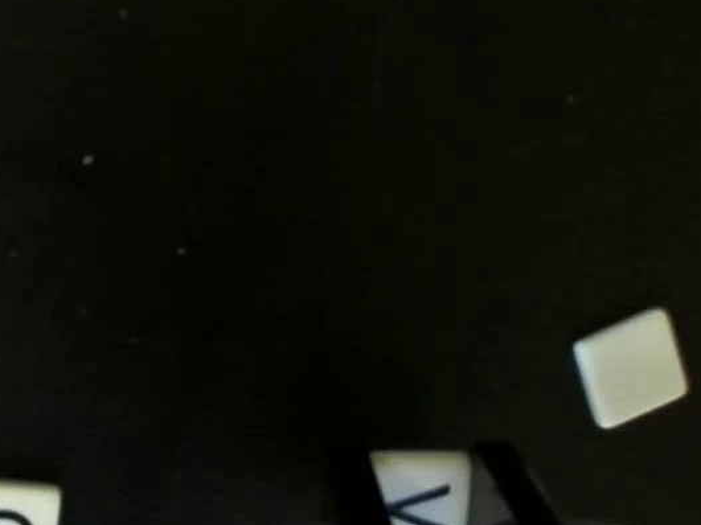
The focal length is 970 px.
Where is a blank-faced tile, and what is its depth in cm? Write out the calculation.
Pixel: (632, 369)
Edge pixels: (583, 388), (681, 348)
Span in the image = √((681 - 583)² + (388 - 348)²) = 106 px
Physical span ≈ 2.2 cm
Depth = focal length · physical span / span in the image = 970 · 2.2 / 106 = 20.1 cm
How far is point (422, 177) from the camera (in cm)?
17.8
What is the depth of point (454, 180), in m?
0.18
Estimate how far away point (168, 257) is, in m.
0.17
